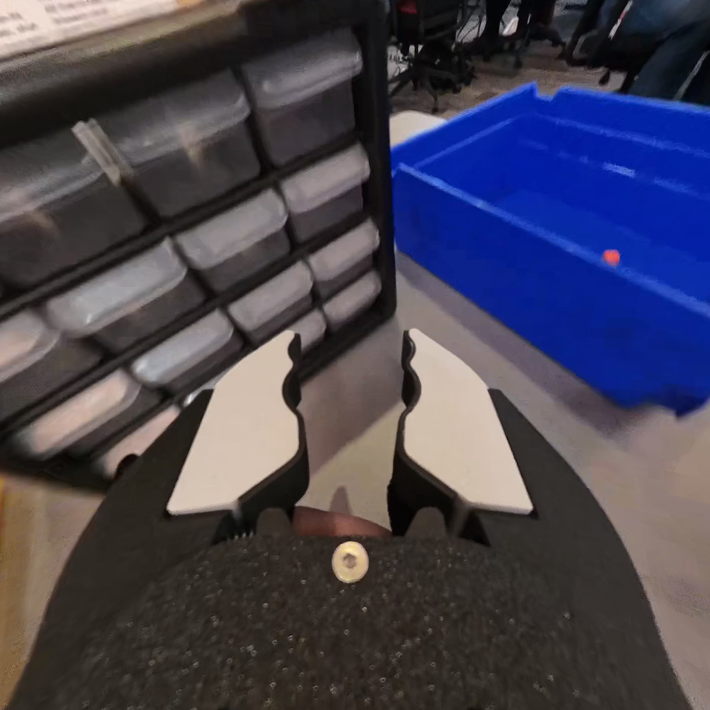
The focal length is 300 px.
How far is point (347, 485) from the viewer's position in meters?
0.211

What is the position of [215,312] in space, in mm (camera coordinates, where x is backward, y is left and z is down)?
(-176, 82, -25)

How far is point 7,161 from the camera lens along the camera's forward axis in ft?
0.306

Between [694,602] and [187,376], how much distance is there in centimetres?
30.8

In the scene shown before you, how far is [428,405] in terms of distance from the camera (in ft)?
0.280

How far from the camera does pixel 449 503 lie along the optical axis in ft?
0.209

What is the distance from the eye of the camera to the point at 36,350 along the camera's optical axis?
12.3 centimetres

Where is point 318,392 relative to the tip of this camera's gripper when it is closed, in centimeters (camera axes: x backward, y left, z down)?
(-11.5, 3.0, 4.2)

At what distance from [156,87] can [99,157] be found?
31 millimetres

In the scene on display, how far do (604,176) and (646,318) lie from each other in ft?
0.777

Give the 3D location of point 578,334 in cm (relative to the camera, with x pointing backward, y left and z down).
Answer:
(-20.3, -15.3, -1.4)

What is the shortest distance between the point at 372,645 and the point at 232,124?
0.160 m

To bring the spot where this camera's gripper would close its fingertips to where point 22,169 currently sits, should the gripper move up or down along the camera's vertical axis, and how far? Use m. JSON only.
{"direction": "up", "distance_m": 0.049}

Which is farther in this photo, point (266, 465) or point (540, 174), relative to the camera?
point (540, 174)

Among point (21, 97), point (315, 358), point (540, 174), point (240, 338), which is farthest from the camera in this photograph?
point (540, 174)

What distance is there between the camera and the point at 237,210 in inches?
5.89

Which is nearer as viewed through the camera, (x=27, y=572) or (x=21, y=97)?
(x=21, y=97)

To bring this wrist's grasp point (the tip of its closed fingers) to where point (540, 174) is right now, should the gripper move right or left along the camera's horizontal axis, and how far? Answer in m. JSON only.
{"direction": "right", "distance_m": 0.220}

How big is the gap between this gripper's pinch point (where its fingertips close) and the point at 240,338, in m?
0.096

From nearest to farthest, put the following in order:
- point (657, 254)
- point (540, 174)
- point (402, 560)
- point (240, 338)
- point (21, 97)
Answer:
point (402, 560) → point (21, 97) → point (240, 338) → point (657, 254) → point (540, 174)

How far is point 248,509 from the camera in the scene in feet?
0.207

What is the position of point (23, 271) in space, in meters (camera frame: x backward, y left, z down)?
(-0.115, 0.128, -0.032)

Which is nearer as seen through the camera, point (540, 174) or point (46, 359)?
point (46, 359)

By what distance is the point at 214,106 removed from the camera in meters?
0.114

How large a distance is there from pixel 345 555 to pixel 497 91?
10.899 ft

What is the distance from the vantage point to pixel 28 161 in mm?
95

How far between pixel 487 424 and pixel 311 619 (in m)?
0.059
